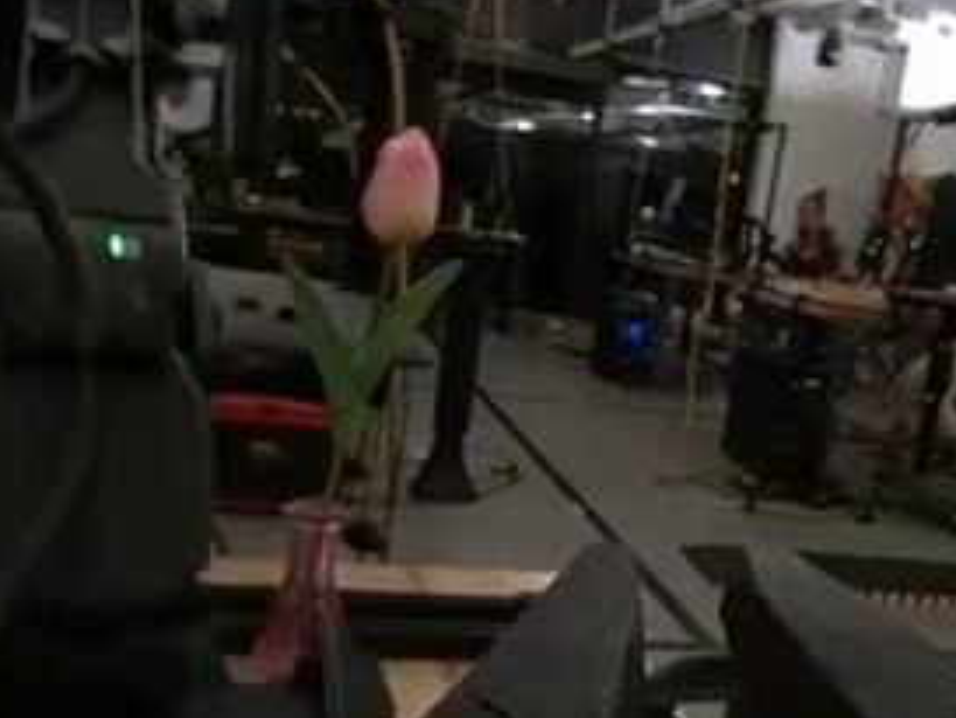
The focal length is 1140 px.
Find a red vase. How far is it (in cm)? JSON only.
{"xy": [306, 611], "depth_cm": 55.7}
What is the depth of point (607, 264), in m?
5.933
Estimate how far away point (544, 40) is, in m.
5.798
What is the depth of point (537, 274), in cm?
599.3
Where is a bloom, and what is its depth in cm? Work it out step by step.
Position in the image: (407, 166)
Opposite edges: (400, 134), (400, 243)
Span in the image = 243 - 134 = 109 px
Physical span ≈ 4.5 cm
Depth = focal length × physical span / span in the image = 1140 × 4.5 / 109 = 47.1 cm
